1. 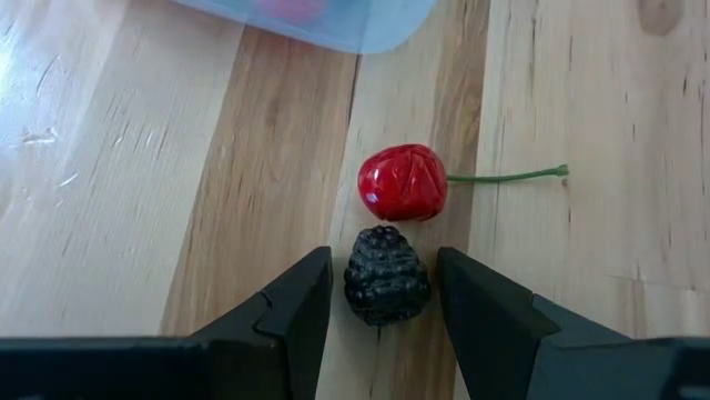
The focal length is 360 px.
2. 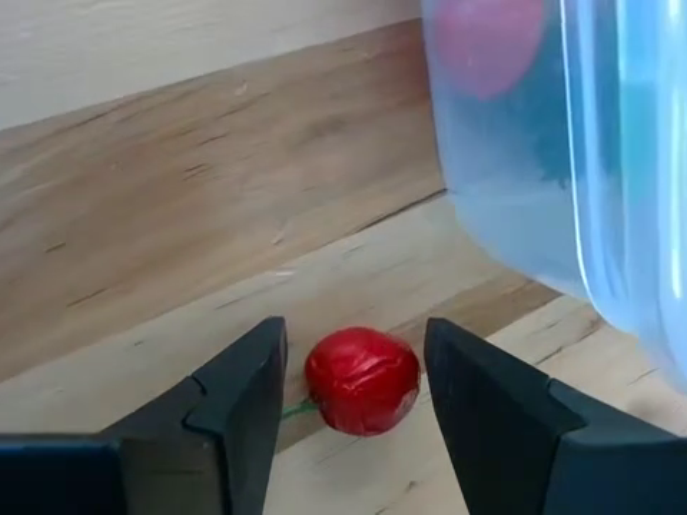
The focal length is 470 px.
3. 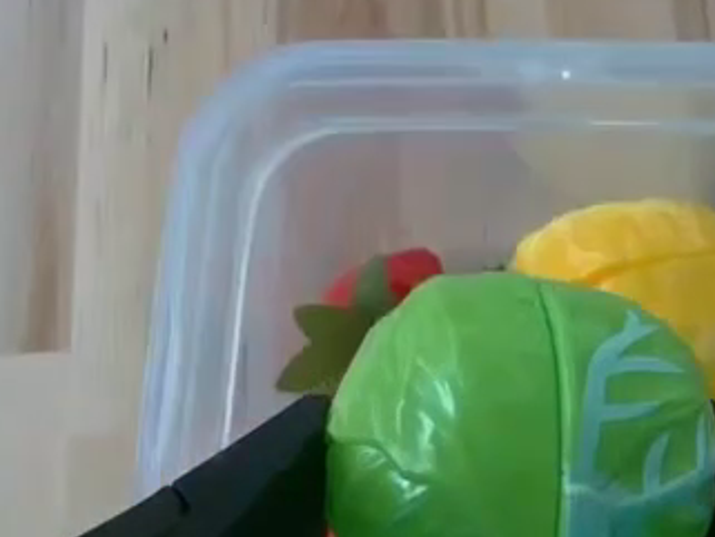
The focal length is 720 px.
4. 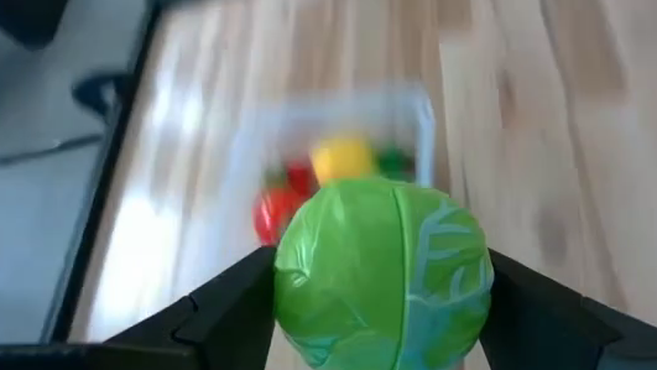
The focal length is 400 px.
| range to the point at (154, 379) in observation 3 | 198 mm |
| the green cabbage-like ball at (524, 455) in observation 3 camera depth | 75 mm |
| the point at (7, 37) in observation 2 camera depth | 82 mm |
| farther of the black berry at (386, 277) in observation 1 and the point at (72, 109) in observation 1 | the point at (72, 109) in observation 1 |
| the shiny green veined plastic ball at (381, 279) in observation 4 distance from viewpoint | 78 mm |
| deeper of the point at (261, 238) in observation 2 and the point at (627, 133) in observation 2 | the point at (261, 238) in observation 2 |
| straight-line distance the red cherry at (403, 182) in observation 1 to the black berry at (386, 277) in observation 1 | 26 mm |
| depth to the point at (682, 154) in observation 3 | 187 mm |
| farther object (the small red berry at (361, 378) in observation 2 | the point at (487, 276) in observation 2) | the point at (487, 276) in observation 2 |
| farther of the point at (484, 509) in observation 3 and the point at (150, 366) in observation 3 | the point at (150, 366) in observation 3 |
